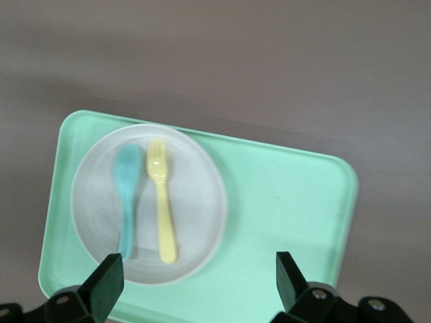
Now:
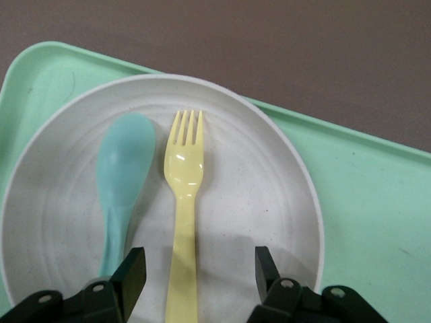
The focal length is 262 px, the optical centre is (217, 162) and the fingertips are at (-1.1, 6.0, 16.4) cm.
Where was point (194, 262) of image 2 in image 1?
[169, 217]
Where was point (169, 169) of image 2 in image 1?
[150, 170]
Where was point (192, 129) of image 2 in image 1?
[158, 148]
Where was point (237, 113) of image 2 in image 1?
[179, 138]
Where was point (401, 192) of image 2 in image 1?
[271, 166]
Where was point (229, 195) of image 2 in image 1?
[183, 179]
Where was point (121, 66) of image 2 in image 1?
[118, 118]
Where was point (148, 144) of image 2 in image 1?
[137, 158]
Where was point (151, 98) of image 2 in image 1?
[136, 134]
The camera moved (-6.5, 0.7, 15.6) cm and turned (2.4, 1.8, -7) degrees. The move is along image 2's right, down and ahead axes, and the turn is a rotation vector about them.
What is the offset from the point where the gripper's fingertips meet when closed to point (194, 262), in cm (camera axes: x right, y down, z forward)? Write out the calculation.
In image 1: (169, 217)
Lens distortion: small
Without the rotation = (169, 217) rotated by (-2.4, -1.8, 7) degrees = (153, 222)
Parallax in x = 153 - 194 = -41 px
Pixels from centre = 153 - 217 = -64 px
Depth = (focal length * move right - pixels from centre * move ahead) / parallax = (262 * (-6.5) - (-64) * 15.6) / (-41) = (-1703 - (-998.4)) / (-41) = -704.6 / (-41) = 17.2 cm
Right of the camera = (x - centre x) * depth / focal length = (194 - 217) * 17.2 / 262 = -1.5 cm
Down from the camera = (y - centre y) * depth / focal length = (262 - 162) * 17.2 / 262 = 6.6 cm
Offset = (right, down, depth) - fingertips = (-1.5, 6.6, 17.2) - (-1.1, 6.0, 16.4) = (-0.4, 0.6, 0.8) cm
Between the fingers? maybe
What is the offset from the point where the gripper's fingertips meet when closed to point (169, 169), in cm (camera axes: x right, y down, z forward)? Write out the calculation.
In image 1: (150, 170)
Lens distortion: small
Without the rotation = (150, 170) rotated by (-2.4, -1.8, 7) degrees = (140, 172)
Parallax in x = 140 - 169 = -29 px
Pixels from centre = 140 - 217 = -77 px
Depth = (focal length * move right - pixels from centre * move ahead) / parallax = (262 * (-6.5) - (-77) * 15.6) / (-29) = (-1703 - (-1201.2)) / (-29) = -501.8 / (-29) = 17.3 cm
Right of the camera = (x - centre x) * depth / focal length = (169 - 217) * 17.3 / 262 = -3.2 cm
Down from the camera = (y - centre y) * depth / focal length = (169 - 162) * 17.3 / 262 = 0.5 cm
Offset = (right, down, depth) - fingertips = (-3.2, 0.5, 17.3) - (-1.1, 6.0, 16.4) = (-2.1, -5.5, 0.9) cm
Between the fingers? no
